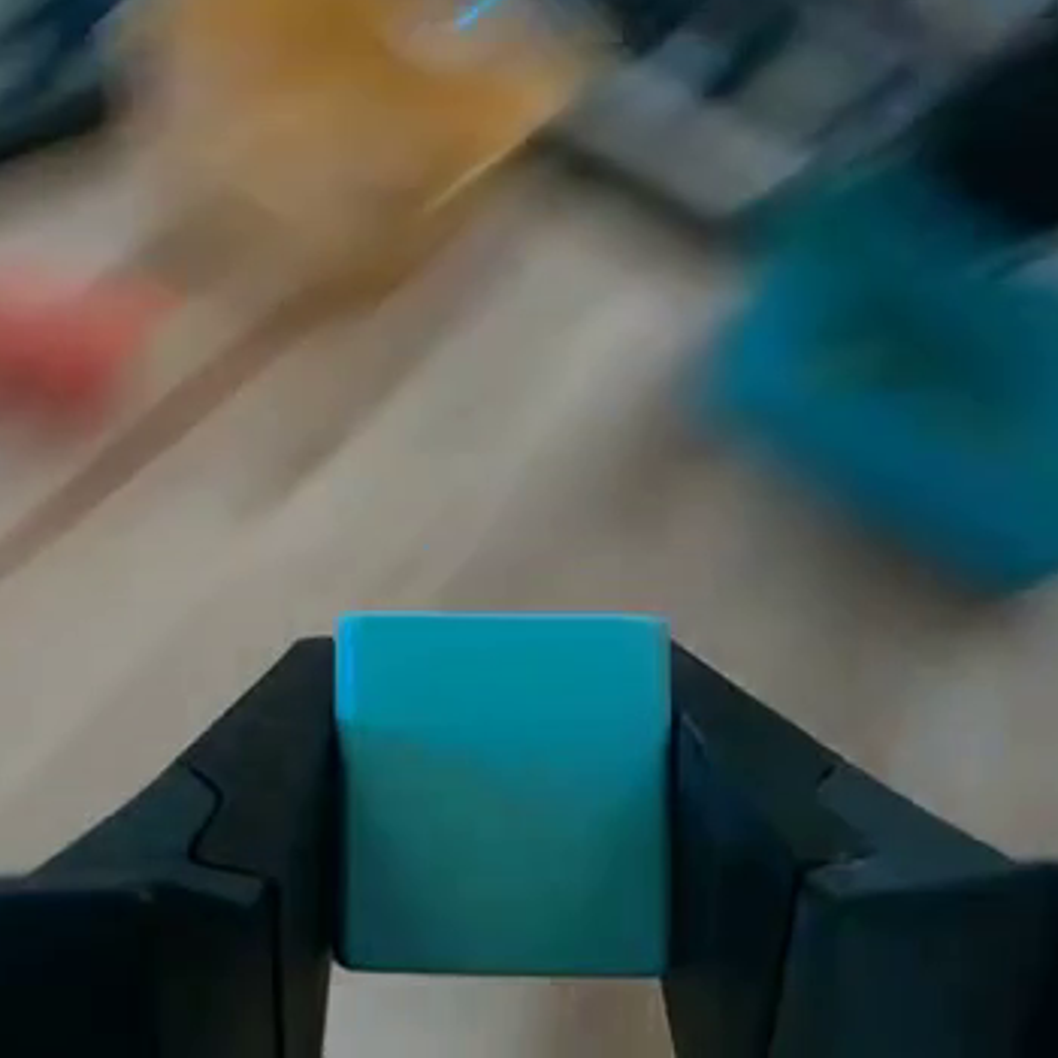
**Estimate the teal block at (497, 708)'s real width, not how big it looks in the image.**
Roughly 27 millimeters.

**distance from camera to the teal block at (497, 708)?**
I'd say 84 millimeters.

